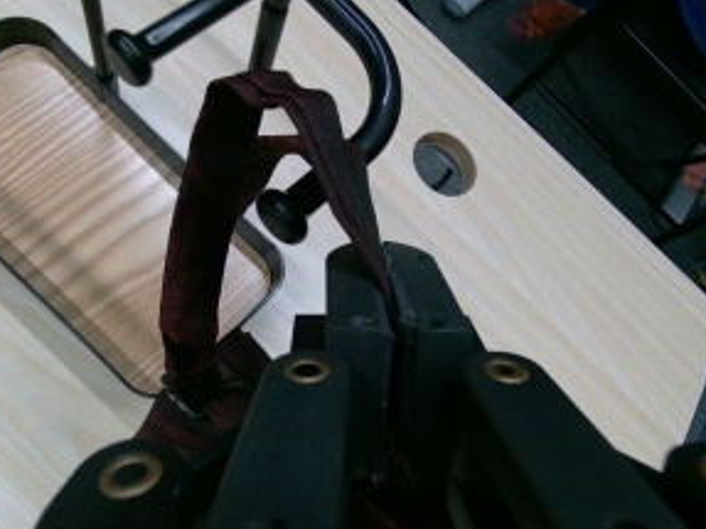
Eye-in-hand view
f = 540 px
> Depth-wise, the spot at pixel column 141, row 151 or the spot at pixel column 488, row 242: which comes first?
the spot at pixel column 141, row 151
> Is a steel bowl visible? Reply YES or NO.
NO
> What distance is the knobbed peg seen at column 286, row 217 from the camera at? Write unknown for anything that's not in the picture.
about 9.5 cm
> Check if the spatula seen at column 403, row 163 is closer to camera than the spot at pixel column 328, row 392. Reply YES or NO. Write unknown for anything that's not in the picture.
unknown
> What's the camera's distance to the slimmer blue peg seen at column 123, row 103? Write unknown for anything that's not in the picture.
unknown
